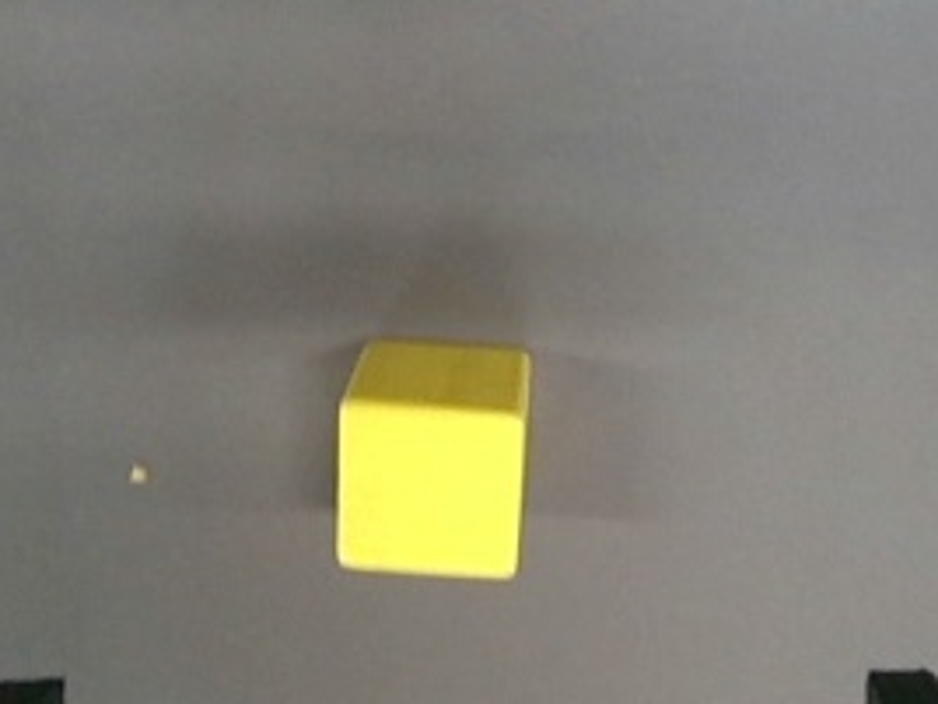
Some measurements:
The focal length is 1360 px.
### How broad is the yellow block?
0.05 m.

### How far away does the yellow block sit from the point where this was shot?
0.36 m.

